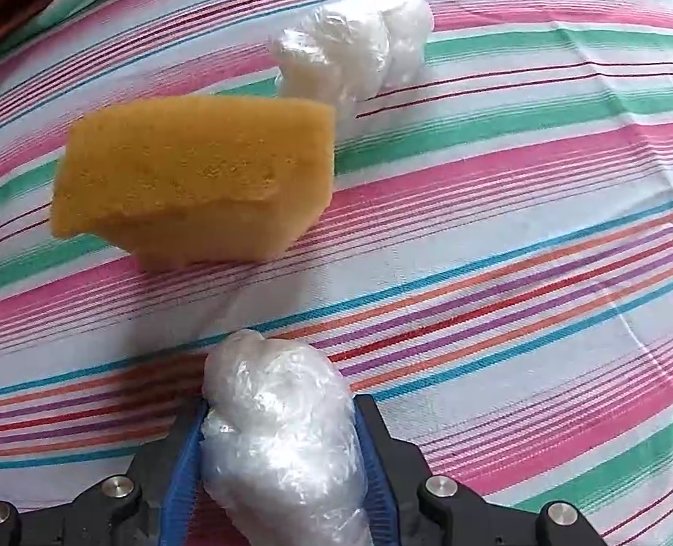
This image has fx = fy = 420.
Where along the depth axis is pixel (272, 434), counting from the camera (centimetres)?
Pixel (272, 434) sits about 9.3 cm away.

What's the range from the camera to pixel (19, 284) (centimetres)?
I'd estimate 14.0 cm.

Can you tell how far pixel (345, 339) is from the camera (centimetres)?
Approximately 12.9 cm.

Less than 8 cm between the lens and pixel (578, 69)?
no

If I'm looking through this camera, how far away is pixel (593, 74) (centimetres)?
16.0 cm.

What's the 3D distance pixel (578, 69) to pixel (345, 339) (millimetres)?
Estimated: 169 mm.

